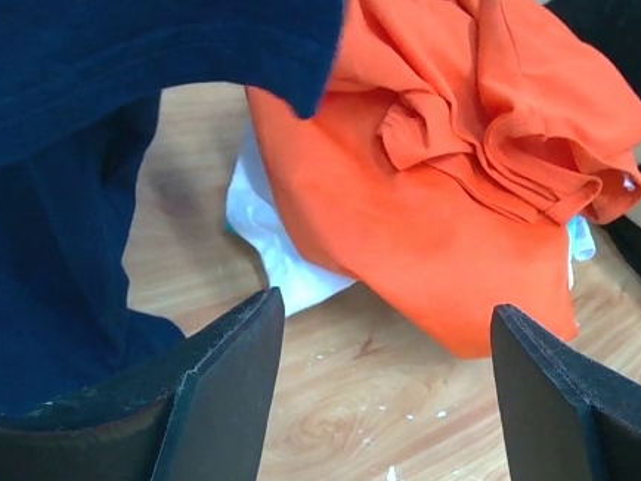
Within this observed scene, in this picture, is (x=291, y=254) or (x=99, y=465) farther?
(x=291, y=254)

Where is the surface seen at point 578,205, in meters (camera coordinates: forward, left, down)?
(0.369, -0.172, -0.023)

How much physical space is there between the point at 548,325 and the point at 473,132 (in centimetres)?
13.6

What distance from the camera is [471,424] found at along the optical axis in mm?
407

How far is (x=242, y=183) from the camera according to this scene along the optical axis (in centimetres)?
39.4

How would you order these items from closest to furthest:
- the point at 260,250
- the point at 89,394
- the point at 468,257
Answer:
1. the point at 89,394
2. the point at 468,257
3. the point at 260,250

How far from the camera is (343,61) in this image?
343 millimetres

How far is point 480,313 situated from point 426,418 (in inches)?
4.15

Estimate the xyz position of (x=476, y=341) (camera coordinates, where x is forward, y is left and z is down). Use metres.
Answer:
(0.344, -0.095, 0.062)

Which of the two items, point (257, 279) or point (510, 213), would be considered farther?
point (257, 279)

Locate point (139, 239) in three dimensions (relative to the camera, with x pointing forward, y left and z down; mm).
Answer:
(405, 121, 0)

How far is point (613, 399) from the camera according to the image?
0.079 metres

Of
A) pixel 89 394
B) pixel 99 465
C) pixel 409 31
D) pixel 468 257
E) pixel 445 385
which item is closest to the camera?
pixel 99 465

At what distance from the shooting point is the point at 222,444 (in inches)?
3.93

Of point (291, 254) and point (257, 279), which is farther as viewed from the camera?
point (257, 279)

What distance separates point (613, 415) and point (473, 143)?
32.4cm

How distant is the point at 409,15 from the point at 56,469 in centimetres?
36.7

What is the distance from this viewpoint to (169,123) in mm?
477

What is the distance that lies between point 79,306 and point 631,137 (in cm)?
35.6

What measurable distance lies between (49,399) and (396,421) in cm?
20.9

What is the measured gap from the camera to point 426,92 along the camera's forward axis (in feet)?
1.164

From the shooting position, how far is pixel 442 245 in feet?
1.109

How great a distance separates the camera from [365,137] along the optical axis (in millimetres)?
370
